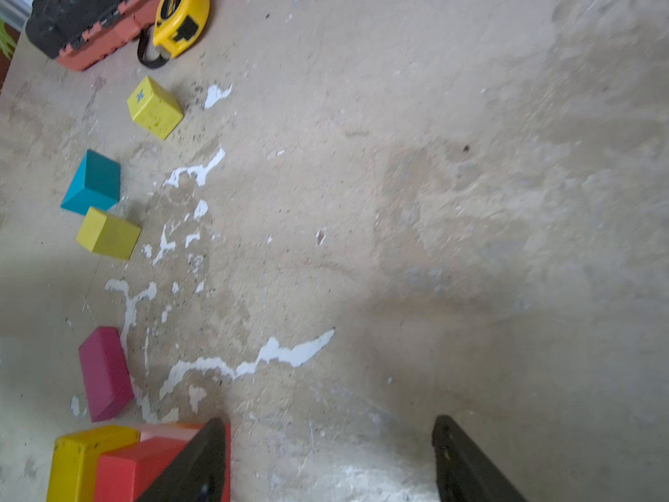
In image terms, the vertical direction the magenta brick near [107, 386] must move to reach the yellow block near [107, 235] is up.
To bring the yellow block near [107, 235] to the horizontal middle of the image, push it to the right.
